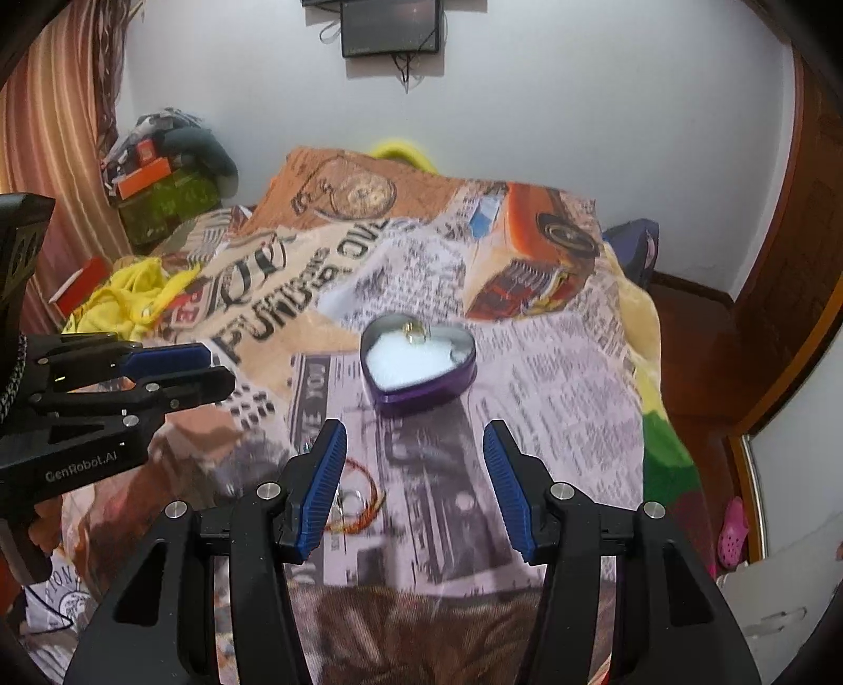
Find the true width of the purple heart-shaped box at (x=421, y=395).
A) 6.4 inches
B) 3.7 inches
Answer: B
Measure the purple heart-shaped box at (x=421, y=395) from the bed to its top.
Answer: 0.7 inches
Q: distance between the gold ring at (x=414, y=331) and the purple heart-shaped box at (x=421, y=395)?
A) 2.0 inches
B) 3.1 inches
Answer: B
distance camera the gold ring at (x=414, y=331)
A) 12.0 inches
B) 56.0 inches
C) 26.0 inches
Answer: A
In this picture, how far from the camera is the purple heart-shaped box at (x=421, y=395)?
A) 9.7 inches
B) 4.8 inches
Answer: A
